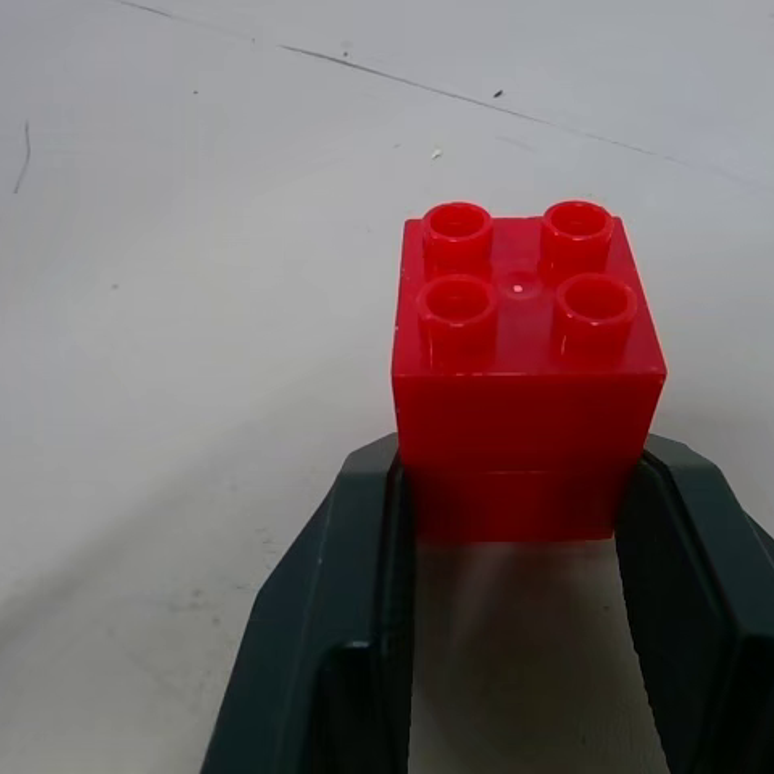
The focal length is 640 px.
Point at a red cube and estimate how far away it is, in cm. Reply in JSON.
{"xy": [528, 362], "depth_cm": 7.3}
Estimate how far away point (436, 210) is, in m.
0.086
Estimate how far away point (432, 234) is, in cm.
8.3
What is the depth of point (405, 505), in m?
0.079
